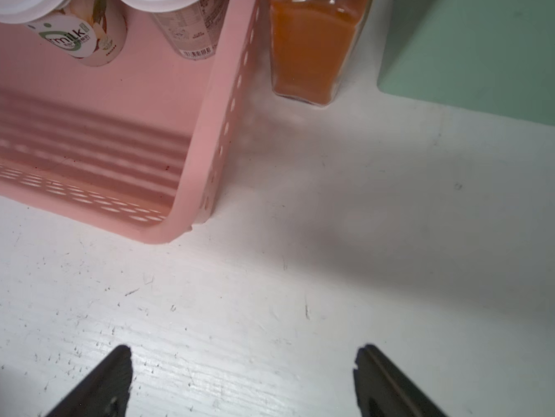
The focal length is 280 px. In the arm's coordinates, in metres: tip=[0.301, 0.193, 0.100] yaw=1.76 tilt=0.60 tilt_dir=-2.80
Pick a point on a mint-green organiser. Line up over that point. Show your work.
Mint-green organiser: at (510, 40)
Where the gripper would land: (257, 301)
Gap right in the picture ≈ 0.117 m
Gap up in the picture ≈ 0.121 m
Picture right, in the arm's axes = (cos(yaw), sin(yaw)) = (cos(1.76), sin(1.76)) = (-0.188, 0.982)
Picture up, in the arm's axes = (-sin(yaw), cos(yaw)) = (-0.982, -0.188)
Move = gap right · picture right + gap up · picture up = 0.117 · (-0.188, 0.982) + 0.121 · (-0.982, -0.188) = (-0.141, 0.092) m
Goal = tip + move = (0.301, 0.193) + (-0.141, 0.092) = (0.160, 0.285) m
Length of the move = √((-0.141)² + 0.092²) = 0.168 m
Lined up already (within 0.02 m)? 0.168 ≥ 0.02, so no
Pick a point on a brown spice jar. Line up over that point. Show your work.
Brown spice jar: at (317, 31)
Where the gripper would land: (257, 301)
Gap right in the picture ≈ 0.031 m
Gap up in the picture ≈ 0.124 m
Picture right, in the arm's axes = (cos(yaw), sin(yaw)) = (cos(1.76), sin(1.76)) = (-0.188, 0.982)
Picture up, in the arm's axes = (-sin(yaw), cos(yaw)) = (-0.982, -0.188)
Move = gap right · picture right + gap up · picture up = 0.031 · (-0.188, 0.982) + 0.124 · (-0.982, -0.188) = (-0.128, 0.007) m
Goal = tip + move = (0.301, 0.193) + (-0.128, 0.007) = (0.173, 0.200) m
Length of the move = √((-0.128)² + 0.007²) = 0.128 m
Lined up already (within 0.02 m)? 0.128 ≥ 0.02, so no
